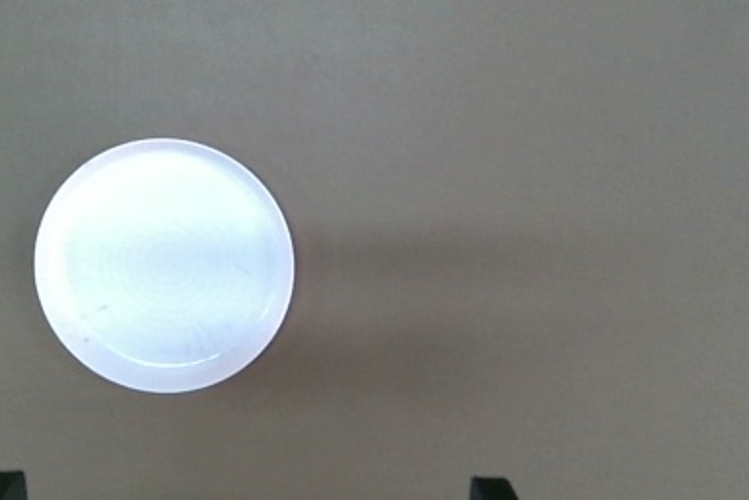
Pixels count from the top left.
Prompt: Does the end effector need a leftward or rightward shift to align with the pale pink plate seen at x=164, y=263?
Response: left

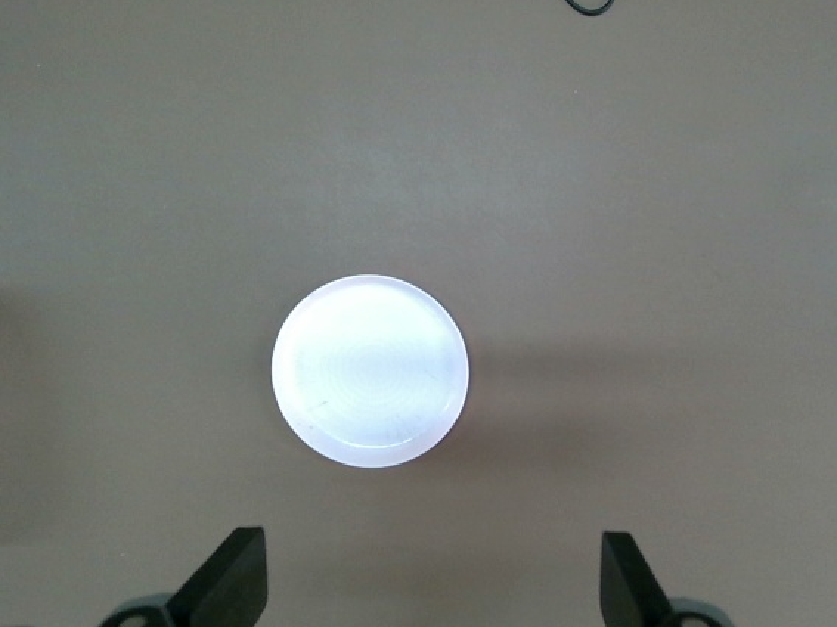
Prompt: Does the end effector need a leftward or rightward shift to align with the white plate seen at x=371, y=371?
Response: left

